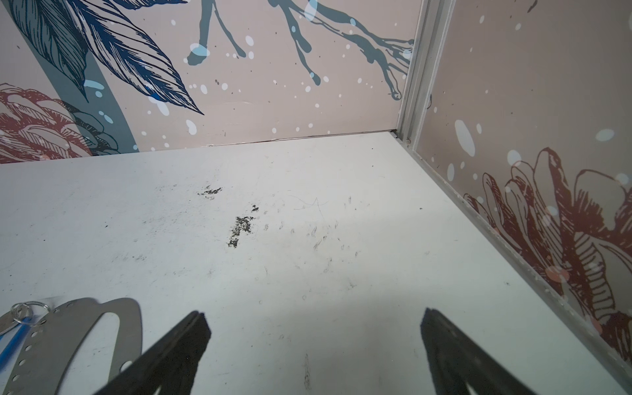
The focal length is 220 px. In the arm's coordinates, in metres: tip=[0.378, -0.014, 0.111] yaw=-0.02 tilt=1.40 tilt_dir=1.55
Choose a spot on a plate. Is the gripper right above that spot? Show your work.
Plate: pixel (57, 339)
Going straight down, the gripper lands: below the picture
Error right in the picture ≈ -0.214 m
Error up in the picture ≈ 0.034 m
Picture right, in the arm's axes = (cos(yaw), sin(yaw)) = (cos(-0.02), sin(-0.02)) = (1.000, -0.020)
Picture up, in the arm's axes = (-sin(yaw), cos(yaw)) = (0.020, 1.000)
Move = error right × picture right + error up × picture up = -0.214 × (1.000, -0.020) + 0.034 × (0.020, 1.000) = (-0.213, 0.038) m
New position = tip + move = (0.378, -0.014) + (-0.213, 0.038) = (0.165, 0.024) m
Distance to move = √((-0.213)² + 0.038²) = 0.216 m
Lined up (within 0.02 m)? 0.216 ≥ 0.02, so no
